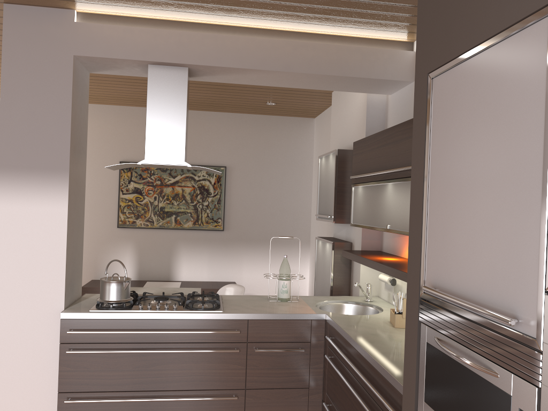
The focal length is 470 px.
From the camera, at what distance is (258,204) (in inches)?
235

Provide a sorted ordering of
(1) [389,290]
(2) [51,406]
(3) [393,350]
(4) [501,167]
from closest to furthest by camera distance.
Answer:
(4) [501,167]
(3) [393,350]
(2) [51,406]
(1) [389,290]

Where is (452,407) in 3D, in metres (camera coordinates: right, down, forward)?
(0.52, 0.59, 1.39)

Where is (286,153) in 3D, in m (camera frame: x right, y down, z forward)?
(0.15, -0.66, 6.00)

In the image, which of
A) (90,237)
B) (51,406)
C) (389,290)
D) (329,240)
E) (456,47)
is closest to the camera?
(456,47)

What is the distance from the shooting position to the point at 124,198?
18.7ft

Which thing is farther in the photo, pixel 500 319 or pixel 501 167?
pixel 501 167

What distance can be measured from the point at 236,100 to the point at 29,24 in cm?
261

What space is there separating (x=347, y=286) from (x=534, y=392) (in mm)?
2800

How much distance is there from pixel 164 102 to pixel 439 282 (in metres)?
2.11

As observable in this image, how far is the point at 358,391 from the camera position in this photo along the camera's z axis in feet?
7.61

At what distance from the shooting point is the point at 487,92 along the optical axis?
4.20 feet

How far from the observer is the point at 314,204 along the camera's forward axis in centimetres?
588

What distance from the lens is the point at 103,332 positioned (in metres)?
2.77

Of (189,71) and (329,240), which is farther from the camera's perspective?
(329,240)

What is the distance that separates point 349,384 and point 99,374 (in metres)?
1.47

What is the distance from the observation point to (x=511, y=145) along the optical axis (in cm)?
117

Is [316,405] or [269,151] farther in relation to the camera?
[269,151]

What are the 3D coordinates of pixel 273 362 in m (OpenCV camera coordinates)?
(0.00, 0.97, 2.94)

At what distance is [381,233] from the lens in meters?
3.63

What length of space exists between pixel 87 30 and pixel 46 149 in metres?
0.75

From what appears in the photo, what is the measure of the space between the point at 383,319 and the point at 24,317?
215cm

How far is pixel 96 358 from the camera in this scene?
2794 mm
